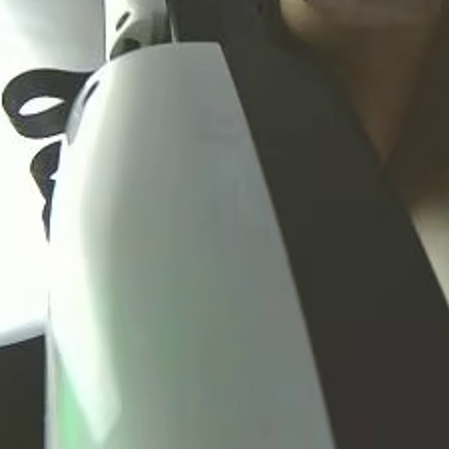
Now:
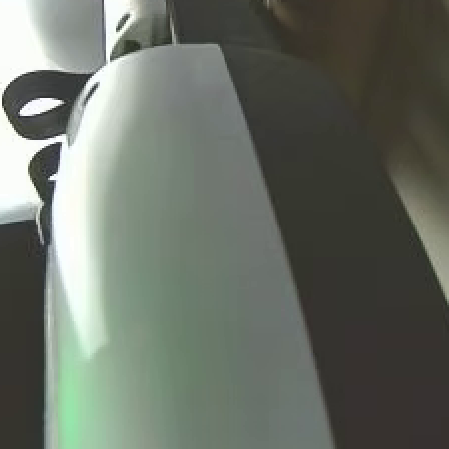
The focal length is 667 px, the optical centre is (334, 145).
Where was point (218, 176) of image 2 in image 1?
moved
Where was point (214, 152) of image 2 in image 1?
moved
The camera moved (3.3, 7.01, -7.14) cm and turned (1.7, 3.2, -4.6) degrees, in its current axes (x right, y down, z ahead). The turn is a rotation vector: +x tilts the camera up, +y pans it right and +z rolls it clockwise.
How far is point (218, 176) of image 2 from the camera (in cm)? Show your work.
Same point in image 1: it moved, so can't triangulate
Depth by eye ≈ 7.3 cm
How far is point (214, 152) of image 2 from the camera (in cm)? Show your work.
Same point in image 1: it moved, so can't triangulate
Depth by eye ≈ 7.5 cm
